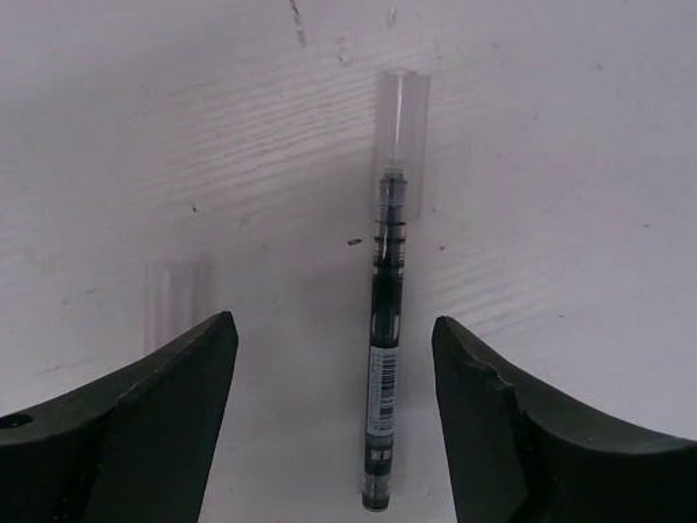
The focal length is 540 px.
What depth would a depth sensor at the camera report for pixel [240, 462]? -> The depth is 18.1 cm.
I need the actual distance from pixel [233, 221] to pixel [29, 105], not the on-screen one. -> 7.0 cm
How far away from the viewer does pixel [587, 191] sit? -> I'd estimate 17.0 cm.
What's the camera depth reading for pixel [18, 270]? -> It's 16.9 cm away.
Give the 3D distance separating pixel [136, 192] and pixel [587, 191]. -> Roughly 14.3 cm.
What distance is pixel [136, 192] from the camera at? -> Roughly 16.6 cm.
